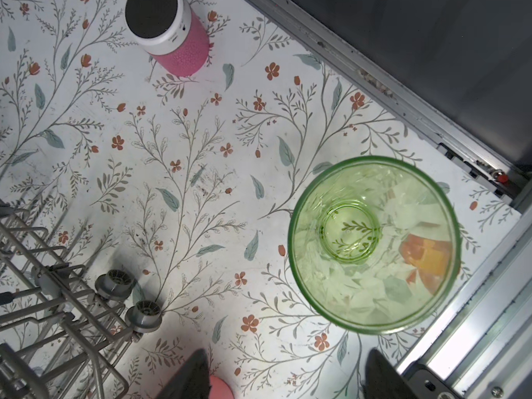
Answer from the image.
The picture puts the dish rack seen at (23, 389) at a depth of 6.1 inches.
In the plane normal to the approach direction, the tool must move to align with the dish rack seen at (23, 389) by 6.1 inches left and 2.7 inches down.
